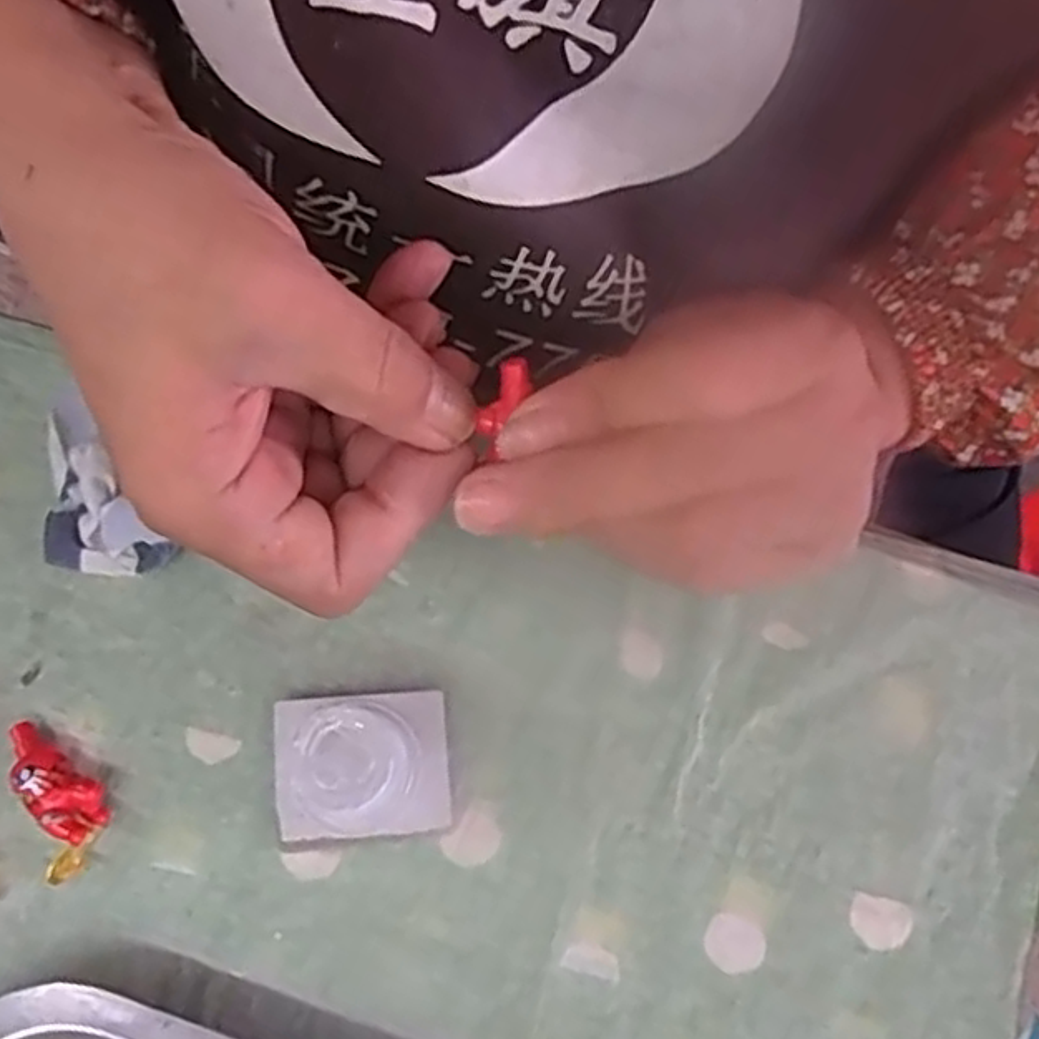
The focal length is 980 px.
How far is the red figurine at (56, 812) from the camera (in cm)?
28.7
